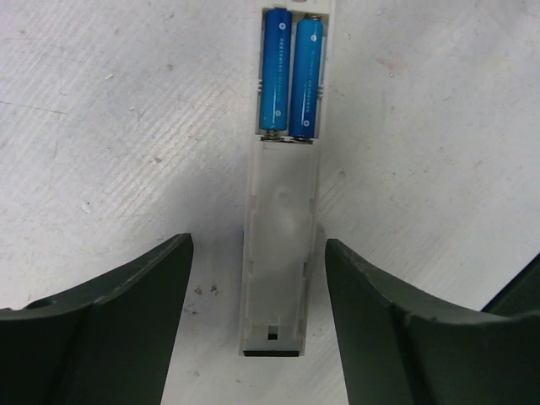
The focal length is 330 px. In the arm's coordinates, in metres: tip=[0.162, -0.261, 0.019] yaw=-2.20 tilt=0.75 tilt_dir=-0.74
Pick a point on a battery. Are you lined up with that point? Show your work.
Battery: pixel (278, 18)
Where the gripper would land if lowered vertically: (257, 244)
Gap right in the picture ≈ 0.007 m
Gap up in the picture ≈ 0.089 m
Picture right, in the arm's axes = (cos(yaw), sin(yaw)) = (cos(-2.20), sin(-2.20)) = (-0.589, -0.808)
Picture up, in the arm's axes = (-sin(yaw), cos(yaw)) = (0.808, -0.589)
Move = gap right · picture right + gap up · picture up = 0.007 · (-0.589, -0.808) + 0.089 · (0.808, -0.589) = (0.068, -0.058) m
Goal = tip + move = (0.162, -0.261) + (0.068, -0.058) = (0.230, -0.319) m
Distance to move = √(0.068² + (-0.058)²) = 0.089 m
Lined up (within 0.02 m)? 0.089 ≥ 0.02, so no
